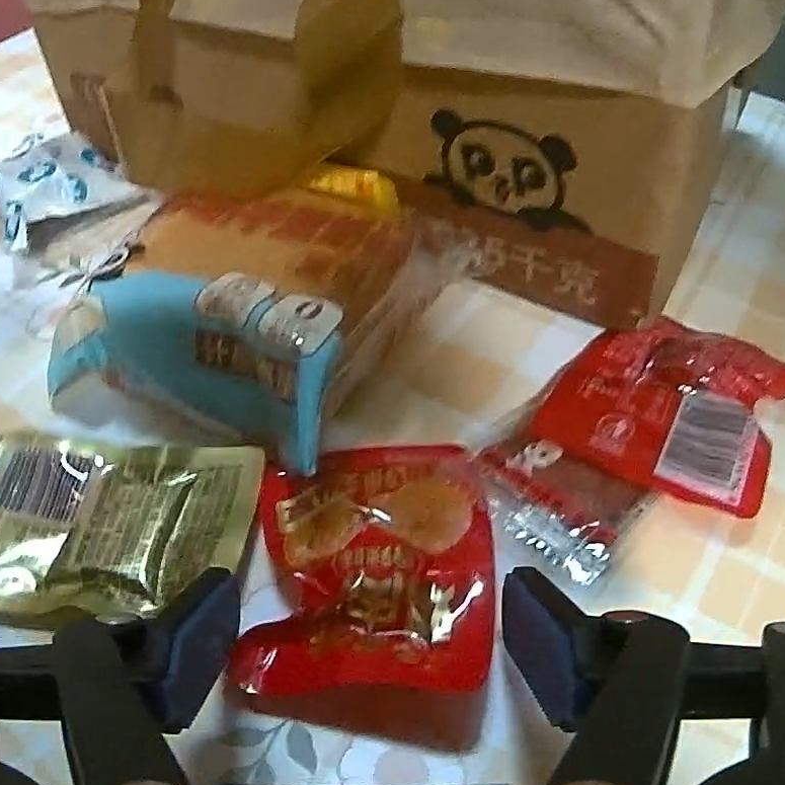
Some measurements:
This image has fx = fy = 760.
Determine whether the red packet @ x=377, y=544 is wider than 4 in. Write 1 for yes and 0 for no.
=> 0
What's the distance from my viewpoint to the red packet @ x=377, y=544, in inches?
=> 6.7 in
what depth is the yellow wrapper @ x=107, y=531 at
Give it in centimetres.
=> 18.5 cm
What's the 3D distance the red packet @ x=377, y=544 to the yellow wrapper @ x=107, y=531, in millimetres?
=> 71 mm
